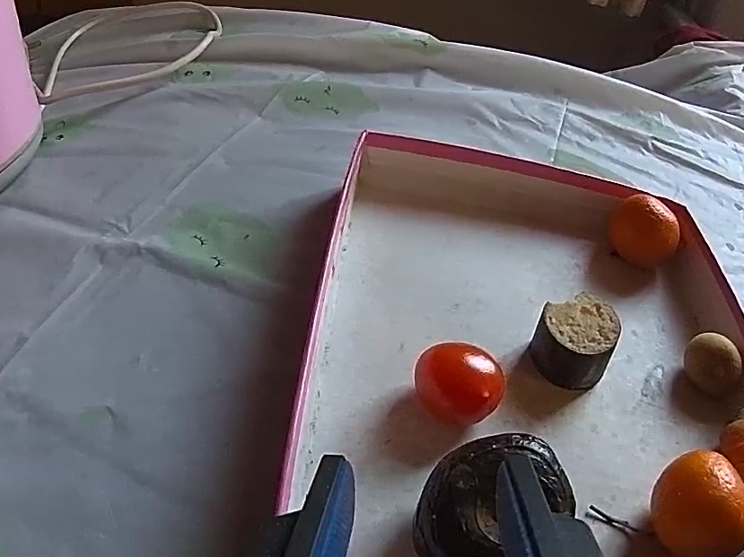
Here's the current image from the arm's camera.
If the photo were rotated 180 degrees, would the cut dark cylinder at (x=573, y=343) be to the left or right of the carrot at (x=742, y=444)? Right.
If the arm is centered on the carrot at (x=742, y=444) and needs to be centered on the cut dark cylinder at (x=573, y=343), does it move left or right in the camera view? Left.
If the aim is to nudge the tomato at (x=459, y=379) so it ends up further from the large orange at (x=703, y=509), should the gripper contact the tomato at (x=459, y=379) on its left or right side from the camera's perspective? Right.
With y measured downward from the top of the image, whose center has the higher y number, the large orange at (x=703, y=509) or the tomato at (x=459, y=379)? The large orange.
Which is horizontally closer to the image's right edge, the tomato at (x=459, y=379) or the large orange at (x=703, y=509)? The large orange.
